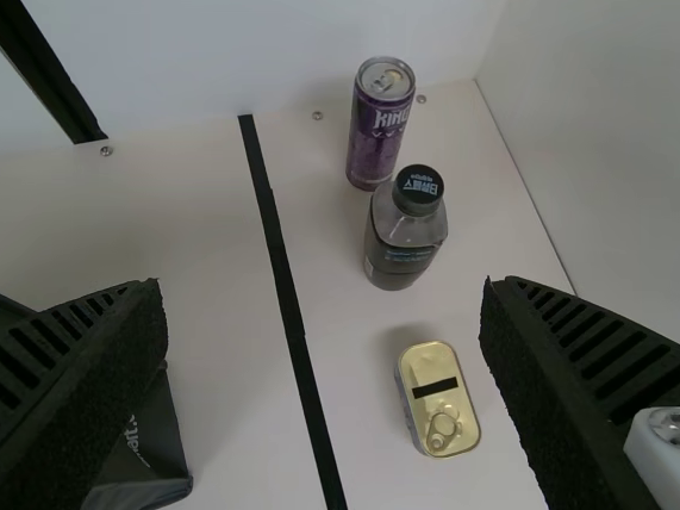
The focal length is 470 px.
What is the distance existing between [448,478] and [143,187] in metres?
0.449

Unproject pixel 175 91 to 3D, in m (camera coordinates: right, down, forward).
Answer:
(-0.185, -0.184, 0.533)

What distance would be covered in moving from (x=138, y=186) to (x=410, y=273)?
32.8 cm

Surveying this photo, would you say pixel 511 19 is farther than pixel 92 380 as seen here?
Yes

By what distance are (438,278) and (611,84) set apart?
0.808 feet

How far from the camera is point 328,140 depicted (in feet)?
1.909

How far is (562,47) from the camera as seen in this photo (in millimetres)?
459

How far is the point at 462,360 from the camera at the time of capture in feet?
1.561

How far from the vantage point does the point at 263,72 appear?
1.776 ft

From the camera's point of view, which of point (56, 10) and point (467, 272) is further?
point (467, 272)

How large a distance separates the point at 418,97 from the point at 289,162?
0.198 metres

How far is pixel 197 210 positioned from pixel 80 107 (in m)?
0.167

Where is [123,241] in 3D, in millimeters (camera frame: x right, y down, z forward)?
(-236, -15, 516)

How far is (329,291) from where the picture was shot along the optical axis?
0.501m

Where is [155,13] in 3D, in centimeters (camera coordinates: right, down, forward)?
(-17.4, -22.7, 44.6)

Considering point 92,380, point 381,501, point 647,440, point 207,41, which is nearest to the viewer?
point 647,440

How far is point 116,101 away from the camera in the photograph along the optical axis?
1.729 ft

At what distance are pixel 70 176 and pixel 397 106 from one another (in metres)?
0.384

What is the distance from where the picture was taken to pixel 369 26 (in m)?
0.519

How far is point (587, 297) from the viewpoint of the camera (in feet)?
1.627

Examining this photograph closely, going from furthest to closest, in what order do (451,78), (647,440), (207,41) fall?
(451,78) > (207,41) > (647,440)

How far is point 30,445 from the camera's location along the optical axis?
0.217 ft

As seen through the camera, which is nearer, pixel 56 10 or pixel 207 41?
pixel 56 10
